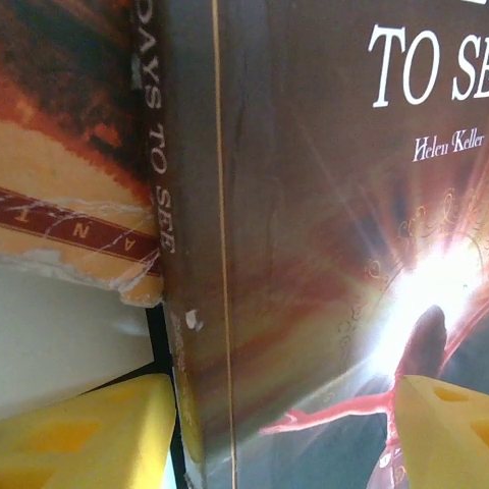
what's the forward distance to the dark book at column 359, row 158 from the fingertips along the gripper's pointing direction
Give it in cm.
Around 1.1 centimeters.
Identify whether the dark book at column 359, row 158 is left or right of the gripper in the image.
Right.
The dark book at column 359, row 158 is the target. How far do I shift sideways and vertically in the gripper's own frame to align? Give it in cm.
Right 1.4 centimeters, up 5.2 centimeters.
